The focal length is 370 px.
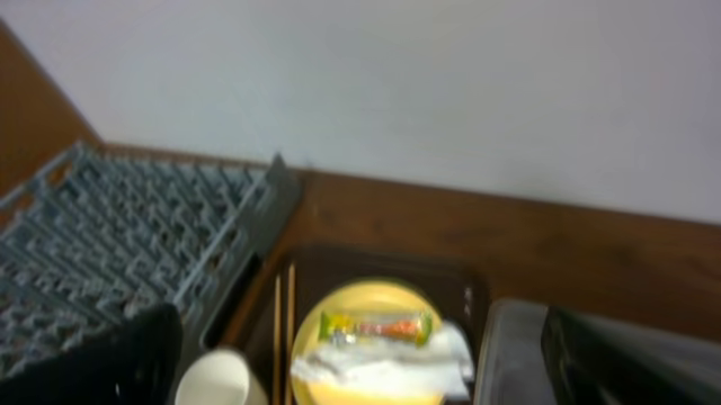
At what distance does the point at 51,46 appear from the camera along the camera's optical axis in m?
0.761

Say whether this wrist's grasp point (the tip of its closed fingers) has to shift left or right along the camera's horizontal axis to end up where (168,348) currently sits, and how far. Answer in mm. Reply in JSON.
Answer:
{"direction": "left", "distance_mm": 46}

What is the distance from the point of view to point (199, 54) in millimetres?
622

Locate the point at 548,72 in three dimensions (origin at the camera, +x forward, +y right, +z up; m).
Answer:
(0.431, 0.227, 0.152)

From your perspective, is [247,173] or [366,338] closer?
[366,338]

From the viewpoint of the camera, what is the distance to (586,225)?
511 millimetres

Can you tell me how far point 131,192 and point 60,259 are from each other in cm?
16.3

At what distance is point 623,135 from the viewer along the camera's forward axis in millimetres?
451

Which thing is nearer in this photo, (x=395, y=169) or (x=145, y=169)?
(x=395, y=169)

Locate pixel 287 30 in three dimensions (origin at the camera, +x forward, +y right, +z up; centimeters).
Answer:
(52.5, -10.0, 24.5)

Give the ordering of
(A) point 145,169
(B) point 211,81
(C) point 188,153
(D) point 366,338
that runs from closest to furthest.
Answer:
(D) point 366,338
(B) point 211,81
(A) point 145,169
(C) point 188,153

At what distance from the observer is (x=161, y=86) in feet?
2.358

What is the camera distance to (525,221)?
0.536 meters

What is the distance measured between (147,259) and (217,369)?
30.6cm

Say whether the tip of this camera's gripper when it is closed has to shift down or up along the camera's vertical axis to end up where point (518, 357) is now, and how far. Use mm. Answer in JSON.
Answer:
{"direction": "down", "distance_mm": 139}

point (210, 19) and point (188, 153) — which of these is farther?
point (188, 153)

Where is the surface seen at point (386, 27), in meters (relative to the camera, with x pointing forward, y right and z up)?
(0.466, 0.038, 0.222)

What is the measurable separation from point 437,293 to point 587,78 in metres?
0.315

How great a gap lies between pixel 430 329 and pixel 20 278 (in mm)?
684

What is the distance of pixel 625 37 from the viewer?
0.377m

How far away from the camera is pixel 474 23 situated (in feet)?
1.388

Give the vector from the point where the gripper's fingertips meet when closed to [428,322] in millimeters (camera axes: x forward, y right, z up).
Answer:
(351, 87, -114)

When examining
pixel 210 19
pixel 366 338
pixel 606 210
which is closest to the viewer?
pixel 366 338

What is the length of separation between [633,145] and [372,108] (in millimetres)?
351

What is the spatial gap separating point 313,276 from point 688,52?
506 millimetres

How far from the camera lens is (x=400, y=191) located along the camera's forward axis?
62.5 centimetres

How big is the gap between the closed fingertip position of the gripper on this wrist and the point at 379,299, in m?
0.400
